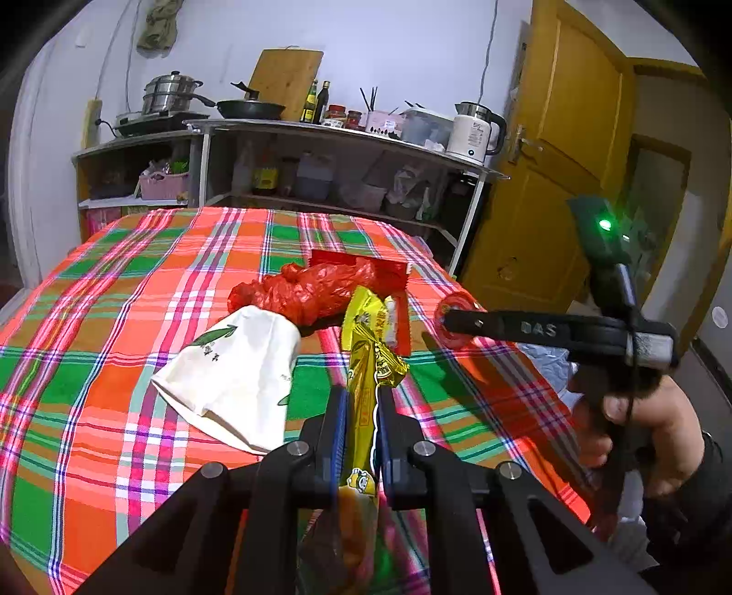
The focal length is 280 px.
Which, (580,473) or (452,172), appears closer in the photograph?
(580,473)

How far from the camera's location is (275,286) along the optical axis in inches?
7.87

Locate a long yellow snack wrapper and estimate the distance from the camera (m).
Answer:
[366,366], 0.125 m

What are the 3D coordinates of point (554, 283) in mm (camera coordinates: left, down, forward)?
(-1055, -199, 1283)

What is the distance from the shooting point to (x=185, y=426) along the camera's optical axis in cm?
13.2

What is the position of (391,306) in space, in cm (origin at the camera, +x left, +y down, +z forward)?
(-2.3, -1.1, 22.8)

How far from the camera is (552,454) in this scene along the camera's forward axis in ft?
0.547

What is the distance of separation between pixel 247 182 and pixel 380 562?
1.322 m

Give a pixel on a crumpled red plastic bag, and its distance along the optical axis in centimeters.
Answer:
(302, 289), 20.8 centimeters

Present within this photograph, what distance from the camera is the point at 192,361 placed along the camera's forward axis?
0.485ft

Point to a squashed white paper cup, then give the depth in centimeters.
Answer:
[234,371], 15.3 centimeters

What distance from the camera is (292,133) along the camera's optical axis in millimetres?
844

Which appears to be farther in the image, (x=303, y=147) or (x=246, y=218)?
(x=303, y=147)

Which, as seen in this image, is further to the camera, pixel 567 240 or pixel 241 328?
pixel 567 240

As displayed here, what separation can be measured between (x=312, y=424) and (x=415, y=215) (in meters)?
1.280

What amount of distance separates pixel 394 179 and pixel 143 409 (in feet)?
3.877

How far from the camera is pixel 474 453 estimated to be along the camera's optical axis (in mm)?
162

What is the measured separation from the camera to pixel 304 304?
8.12 inches

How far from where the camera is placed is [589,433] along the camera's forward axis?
4.97 inches

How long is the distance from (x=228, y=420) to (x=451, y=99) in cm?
154.1

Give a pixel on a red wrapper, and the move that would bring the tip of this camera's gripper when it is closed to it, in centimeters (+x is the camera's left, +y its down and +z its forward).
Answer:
[362,263], offset (0.0, -8.2, 10.5)
